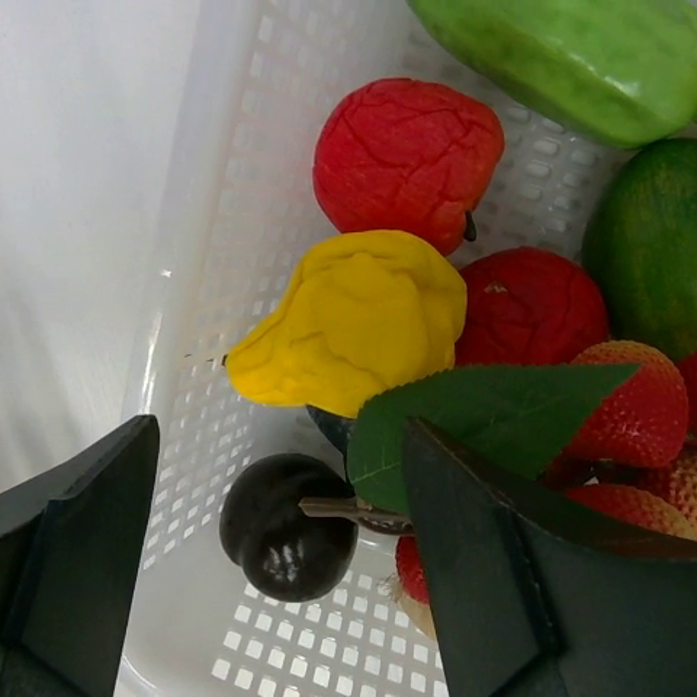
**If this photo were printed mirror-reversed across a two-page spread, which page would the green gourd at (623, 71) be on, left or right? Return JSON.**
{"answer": "left"}

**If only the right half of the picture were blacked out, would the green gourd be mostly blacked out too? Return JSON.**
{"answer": "yes"}

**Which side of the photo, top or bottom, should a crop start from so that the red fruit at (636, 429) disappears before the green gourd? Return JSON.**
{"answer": "bottom"}

